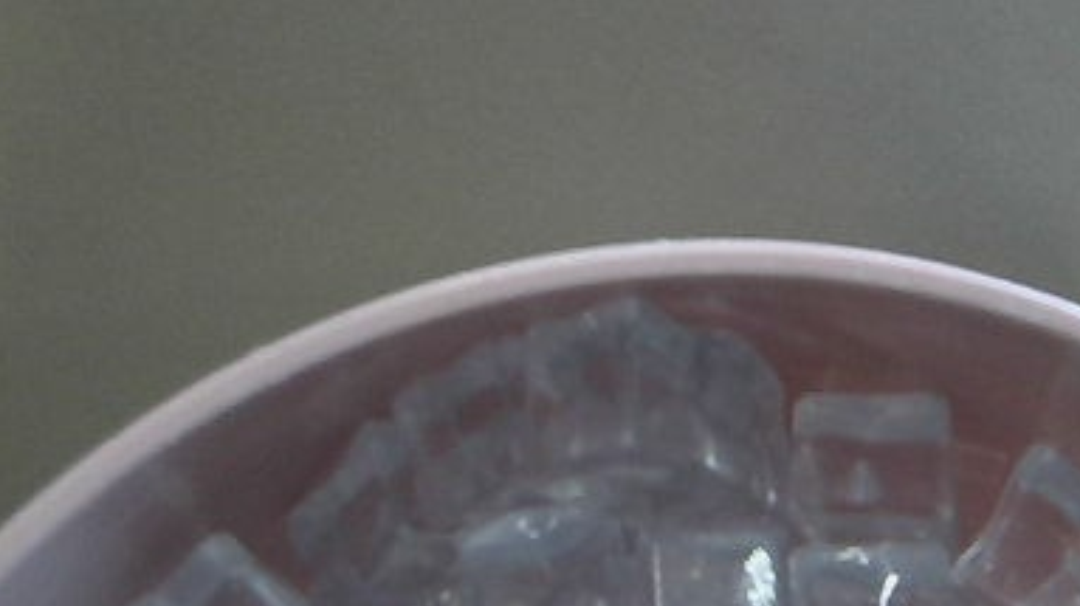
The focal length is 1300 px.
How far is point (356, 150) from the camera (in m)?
0.225
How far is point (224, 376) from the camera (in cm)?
12.6
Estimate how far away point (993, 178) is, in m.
0.233
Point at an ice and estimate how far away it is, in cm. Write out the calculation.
Pixel: (869, 452)
Endpoints: (793, 467), (951, 467)
Span in pixels = 951 - 793 = 158 px
Real span ~ 2.2 cm
Depth = focal length * real span / span in pixels = 1300 * 2.2 / 158 = 18.1 cm
